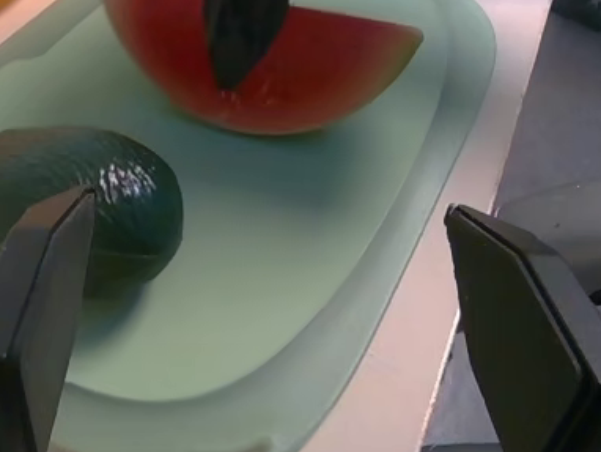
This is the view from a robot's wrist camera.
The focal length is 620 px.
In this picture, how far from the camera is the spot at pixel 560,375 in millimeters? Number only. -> 89
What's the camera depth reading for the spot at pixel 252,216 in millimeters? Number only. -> 269
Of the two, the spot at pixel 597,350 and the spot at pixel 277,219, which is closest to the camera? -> spot at pixel 597,350
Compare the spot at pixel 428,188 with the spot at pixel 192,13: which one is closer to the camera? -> spot at pixel 192,13
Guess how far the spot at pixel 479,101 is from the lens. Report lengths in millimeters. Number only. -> 328
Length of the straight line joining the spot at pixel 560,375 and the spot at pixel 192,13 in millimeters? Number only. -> 198
